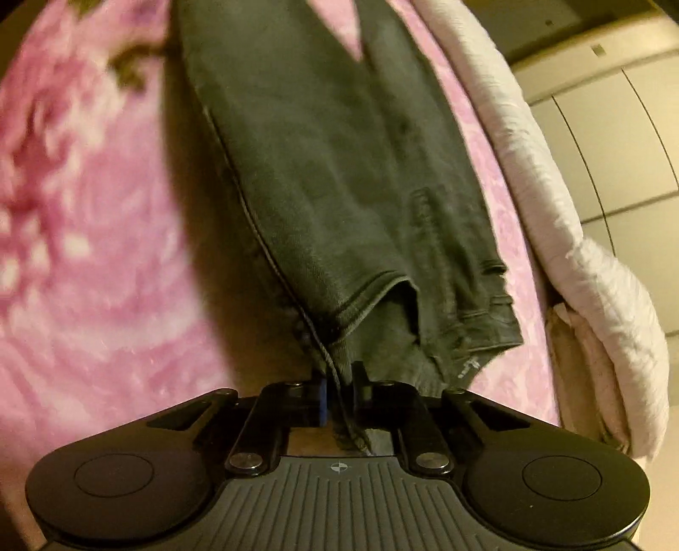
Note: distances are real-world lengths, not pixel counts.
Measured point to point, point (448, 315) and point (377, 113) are 214 mm apart.
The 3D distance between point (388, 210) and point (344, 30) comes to 321 mm.
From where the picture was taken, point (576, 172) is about 1285 mm away.
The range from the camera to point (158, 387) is 123 mm.
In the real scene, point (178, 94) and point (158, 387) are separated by 165 mm, point to point.
